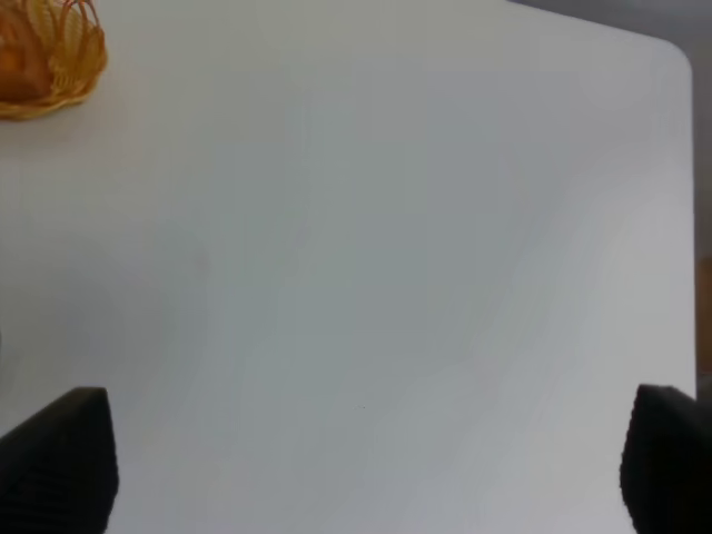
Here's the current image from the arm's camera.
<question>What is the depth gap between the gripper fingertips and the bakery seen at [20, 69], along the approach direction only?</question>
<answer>374 millimetres</answer>
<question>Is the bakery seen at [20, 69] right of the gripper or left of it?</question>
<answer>Left</answer>
